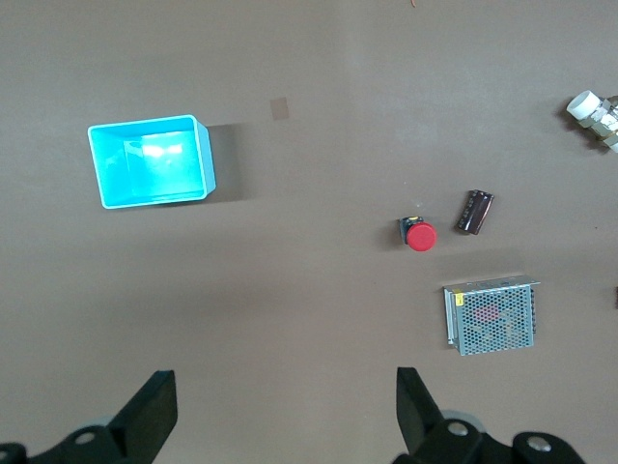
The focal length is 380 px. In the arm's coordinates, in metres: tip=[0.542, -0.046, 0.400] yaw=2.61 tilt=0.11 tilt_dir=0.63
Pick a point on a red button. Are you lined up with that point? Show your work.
Red button: at (421, 236)
Going straight down, the gripper lands at: (317, 225)
Error right in the picture ≈ 0.138 m
Error up in the picture ≈ -0.004 m
Picture right, in the arm's axes = (cos(yaw), sin(yaw)) = (cos(2.61), sin(2.61)) = (-0.862, 0.507)
Picture up, in the arm's axes = (-sin(yaw), cos(yaw)) = (-0.507, -0.862)
Move = error right * picture right + error up * picture up = 0.138 * (-0.862, 0.507) + (-0.004) * (-0.507, -0.862) = (-0.117, 0.073) m
New position = tip + move = (0.542, -0.046) + (-0.117, 0.073) = (0.425, 0.027) m
Distance to move = sqrt((-0.117)^2 + 0.073^2) = 0.138 m
Lined up (within 0.02 m)? 0.138 >= 0.02, so no
